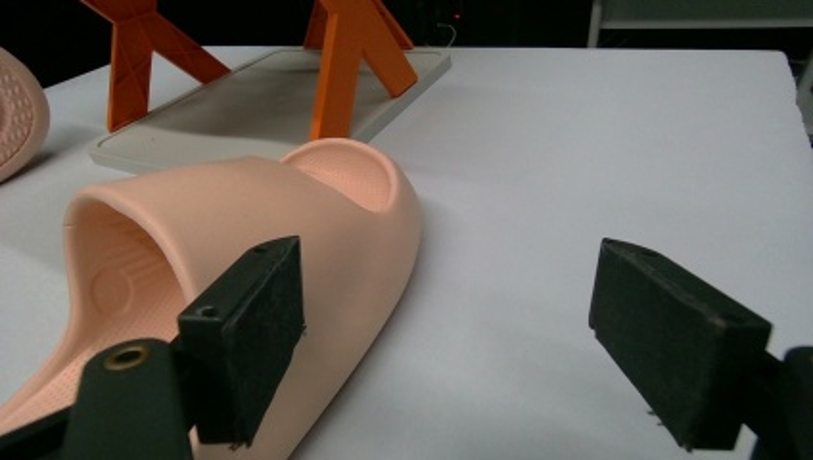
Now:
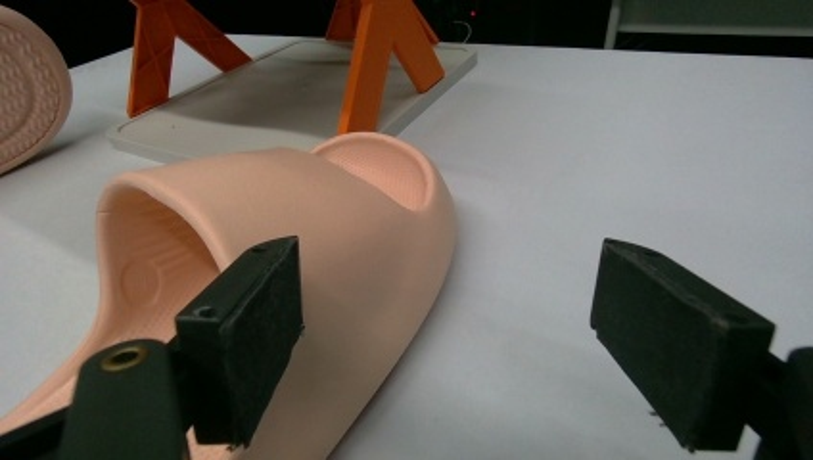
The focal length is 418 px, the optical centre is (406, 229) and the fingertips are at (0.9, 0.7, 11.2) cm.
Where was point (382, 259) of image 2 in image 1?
[343, 260]
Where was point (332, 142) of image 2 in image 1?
[301, 149]
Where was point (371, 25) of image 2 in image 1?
[338, 33]
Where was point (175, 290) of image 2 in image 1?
[147, 298]
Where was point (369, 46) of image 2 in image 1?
[337, 54]
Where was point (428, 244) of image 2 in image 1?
[391, 244]
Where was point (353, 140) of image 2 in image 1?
[322, 147]
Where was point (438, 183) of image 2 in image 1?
[402, 184]
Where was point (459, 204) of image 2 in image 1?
[426, 204]
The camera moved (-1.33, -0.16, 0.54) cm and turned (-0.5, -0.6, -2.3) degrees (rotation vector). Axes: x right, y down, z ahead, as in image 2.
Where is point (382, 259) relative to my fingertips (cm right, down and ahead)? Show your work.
Same point in image 1: (343, 260)
Lens distortion: small
With the camera's turn undone = (343, 260) rotated by (0.5, 0.6, 2.3) degrees = (346, 254)
Parallax in x = 346 - 382 = -36 px
Pixels from centre = 346 - 406 = -60 px
Depth = (focal length · move right - pixels from centre · move ahead) / parallax = (418 · (-1.33) - (-60) · 0.54) / (-36) = (-555.94 - (-32.4)) / (-36) = -523.54 / (-36) = 14.5 cm
Right of the camera = (x - centre x) · depth / focal length = (382 - 406) · 14.5 / 418 = -0.8 cm
Down from the camera = (y - centre y) · depth / focal length = (259 - 229) · 14.5 / 418 = 1.0 cm
From the fingertips = (right, down, depth) - fingertips = (-0.8, 1.0, 14.5) - (0.9, 0.7, 11.2) = (-1.7, 0.3, 3.3) cm
Would closing now pinch that exact spot? no
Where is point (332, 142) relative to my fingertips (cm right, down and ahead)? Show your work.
Same point in image 1: (301, 149)
Lens distortion: small
With the camera's turn undone = (301, 149) rotated by (0.5, 0.6, 2.3) degrees = (309, 141)
Parallax in x = 309 - 332 = -23 px
Pixels from centre = 309 - 406 = -97 px
Depth = (focal length · move right - pixels from centre · move ahead) / parallax = (418 · (-1.33) - (-97) · 0.54) / (-23) = (-555.94 - (-52.38)) / (-23) = -503.56 / (-23) = 21.9 cm
Right of the camera = (x - centre x) · depth / focal length = (332 - 406) · 21.9 / 418 = -3.9 cm
Down from the camera = (y - centre y) · depth / focal length = (142 - 229) · 21.9 / 418 = -4.6 cm
From the fingertips = (right, down, depth) - fingertips = (-3.9, -4.6, 21.9) - (0.9, 0.7, 11.2) = (-4.8, -5.3, 10.7) cm
Would closing now pinch that exact spot? no
